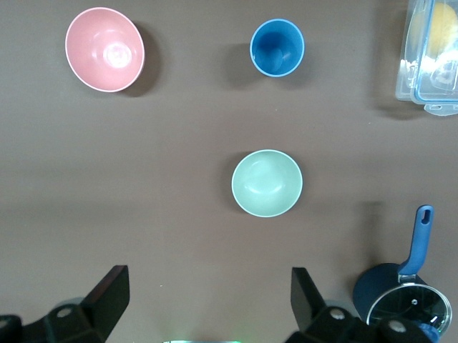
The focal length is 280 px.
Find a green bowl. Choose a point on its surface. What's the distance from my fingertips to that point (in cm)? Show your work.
Where the fingertips would meet: at (212, 273), depth ≈ 16.4 cm
Green bowl: at (268, 176), depth ≈ 57.2 cm
Ahead = object depth - fingertip depth = 57.2 - 16.4 = 40.8 cm
Right of the fingertips ≈ 8.7 cm
Down from the fingertips ≈ -5.1 cm
Total distance = √(ahead² + right² + down²) = √(40.8² + 8.7² + (-5.1)²) = 42.0 cm
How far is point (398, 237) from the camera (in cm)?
61.0
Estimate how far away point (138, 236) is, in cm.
61.4
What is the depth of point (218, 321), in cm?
67.0
